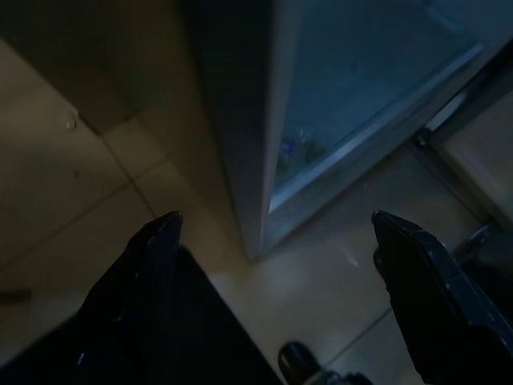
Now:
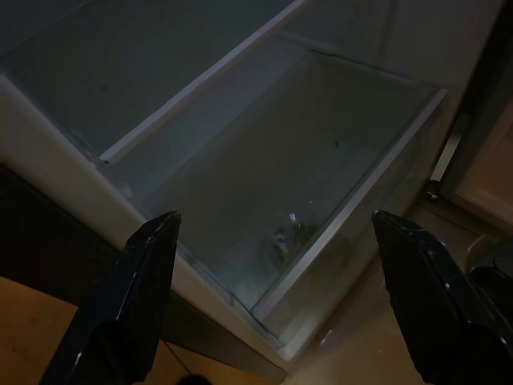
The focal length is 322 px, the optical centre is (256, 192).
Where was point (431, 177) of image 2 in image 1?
[427, 125]
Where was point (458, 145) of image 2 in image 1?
[464, 100]
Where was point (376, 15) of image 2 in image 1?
out of view
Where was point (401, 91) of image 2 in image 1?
[440, 34]
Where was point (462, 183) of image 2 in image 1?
[452, 137]
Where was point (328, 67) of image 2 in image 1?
out of view
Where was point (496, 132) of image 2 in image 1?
[505, 99]
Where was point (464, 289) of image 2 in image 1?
on the gripper
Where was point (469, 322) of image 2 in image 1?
on the gripper
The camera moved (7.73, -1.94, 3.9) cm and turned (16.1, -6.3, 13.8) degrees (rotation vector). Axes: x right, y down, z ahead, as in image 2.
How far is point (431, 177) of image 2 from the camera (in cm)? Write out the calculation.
Match in image 1: (427, 125)
Lens distortion: small
Without the rotation = (427, 125) rotated by (-16.1, 6.3, -13.8) degrees = (457, 170)
Parallax in x = 457 - 431 = 26 px
Pixels from centre = 457 - 256 = 201 px
Depth = (focal length * move right - pixels from centre * move ahead) / parallax = (322 * 7.73 - 201 * 3.9) / 26 = (2489.06 - 783.9) / 26 = 1705.16 / 26 = 65.6 cm
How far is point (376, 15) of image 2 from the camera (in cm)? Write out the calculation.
Match in image 1: out of view, so can't triangulate
Depth ≈ 48.3 cm
